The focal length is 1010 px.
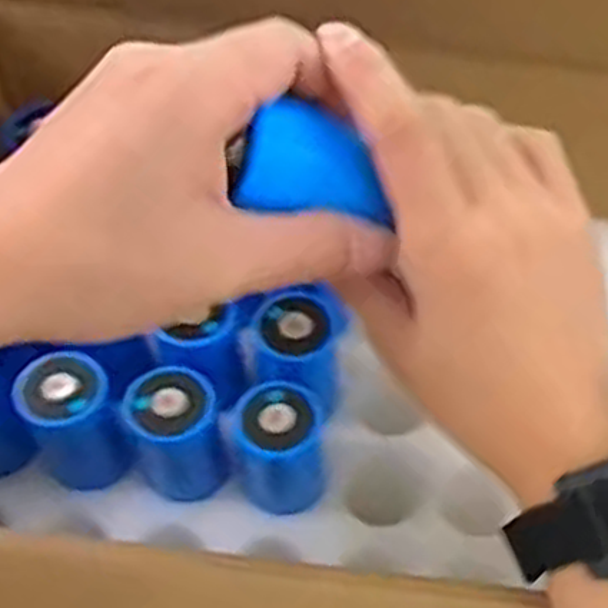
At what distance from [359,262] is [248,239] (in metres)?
0.041

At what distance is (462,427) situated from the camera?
1.059ft

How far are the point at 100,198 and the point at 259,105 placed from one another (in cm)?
5.6

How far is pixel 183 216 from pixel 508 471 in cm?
12.8

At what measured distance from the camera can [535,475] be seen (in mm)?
311

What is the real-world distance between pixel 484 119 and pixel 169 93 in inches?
4.26

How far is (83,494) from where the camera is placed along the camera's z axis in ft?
1.649

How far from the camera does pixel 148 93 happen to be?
0.293 meters

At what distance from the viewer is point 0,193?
12.03 inches

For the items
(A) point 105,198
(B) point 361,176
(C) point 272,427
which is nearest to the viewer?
(A) point 105,198

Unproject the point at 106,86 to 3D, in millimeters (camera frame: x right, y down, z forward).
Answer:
(-56, -61, 304)

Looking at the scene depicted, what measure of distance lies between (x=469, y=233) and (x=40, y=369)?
242 millimetres

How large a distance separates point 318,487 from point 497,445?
19.0 cm

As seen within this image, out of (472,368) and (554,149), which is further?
(554,149)

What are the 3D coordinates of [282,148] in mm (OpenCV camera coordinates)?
(-6, -48, 321)

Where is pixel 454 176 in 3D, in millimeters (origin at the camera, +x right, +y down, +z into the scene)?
(47, -39, 316)

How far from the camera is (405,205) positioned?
0.313 m

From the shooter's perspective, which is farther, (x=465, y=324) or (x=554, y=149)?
(x=554, y=149)

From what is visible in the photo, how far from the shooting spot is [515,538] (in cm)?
32.9

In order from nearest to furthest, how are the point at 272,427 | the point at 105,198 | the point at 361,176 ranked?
the point at 105,198, the point at 361,176, the point at 272,427

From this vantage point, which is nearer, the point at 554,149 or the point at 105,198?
the point at 105,198

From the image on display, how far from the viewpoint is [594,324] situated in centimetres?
32.7

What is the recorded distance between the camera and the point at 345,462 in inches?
19.60
